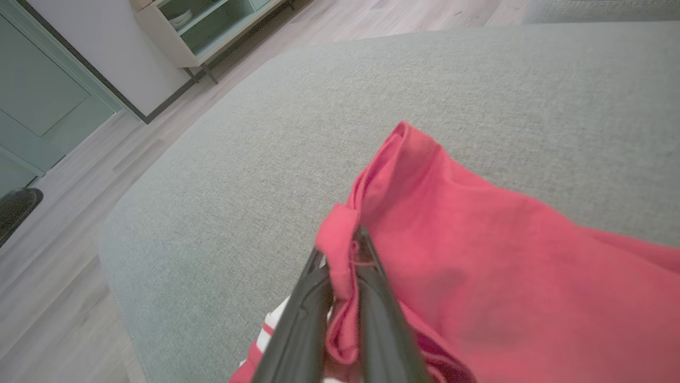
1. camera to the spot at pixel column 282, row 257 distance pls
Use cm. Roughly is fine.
Approx. 19 cm
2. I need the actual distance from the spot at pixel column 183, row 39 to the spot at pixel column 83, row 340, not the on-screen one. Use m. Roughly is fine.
Approx. 1.75 m
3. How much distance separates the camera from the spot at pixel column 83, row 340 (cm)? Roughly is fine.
Approx. 83 cm
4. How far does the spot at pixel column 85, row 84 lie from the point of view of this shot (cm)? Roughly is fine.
Approx. 204 cm
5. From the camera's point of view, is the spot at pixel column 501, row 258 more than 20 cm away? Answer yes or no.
No
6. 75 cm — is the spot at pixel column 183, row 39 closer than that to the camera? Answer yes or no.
No
